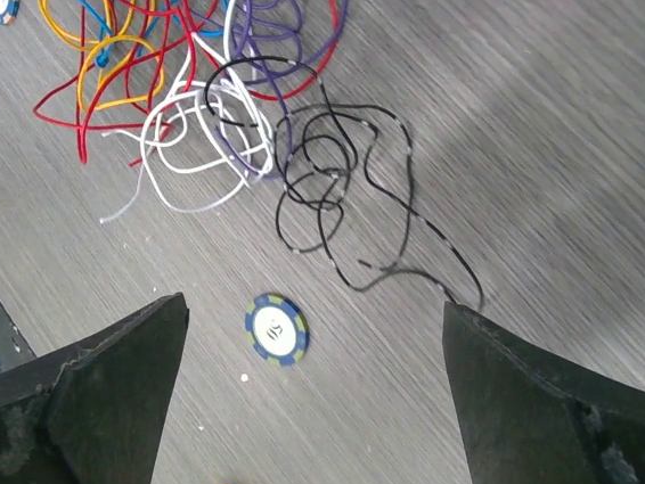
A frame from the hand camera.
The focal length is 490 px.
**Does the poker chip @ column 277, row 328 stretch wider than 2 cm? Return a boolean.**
True

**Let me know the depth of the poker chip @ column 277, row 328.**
Around 26.0 cm

